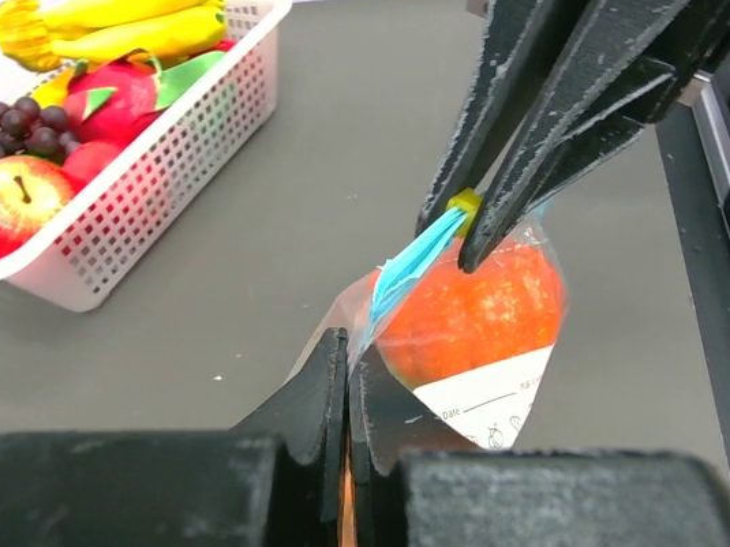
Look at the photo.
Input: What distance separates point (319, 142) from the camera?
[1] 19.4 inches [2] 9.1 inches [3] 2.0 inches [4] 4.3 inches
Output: [1]
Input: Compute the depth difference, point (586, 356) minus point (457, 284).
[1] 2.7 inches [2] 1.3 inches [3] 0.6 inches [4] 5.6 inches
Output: [4]
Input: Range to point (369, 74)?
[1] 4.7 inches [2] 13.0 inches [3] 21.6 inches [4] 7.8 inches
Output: [3]
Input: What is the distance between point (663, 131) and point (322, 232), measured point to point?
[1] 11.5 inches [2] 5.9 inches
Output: [1]
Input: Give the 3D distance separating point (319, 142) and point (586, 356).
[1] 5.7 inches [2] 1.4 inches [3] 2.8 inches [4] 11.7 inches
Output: [4]
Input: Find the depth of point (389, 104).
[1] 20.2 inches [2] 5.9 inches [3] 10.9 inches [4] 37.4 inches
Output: [1]
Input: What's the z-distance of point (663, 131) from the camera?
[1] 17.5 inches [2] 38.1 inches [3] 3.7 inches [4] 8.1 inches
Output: [1]
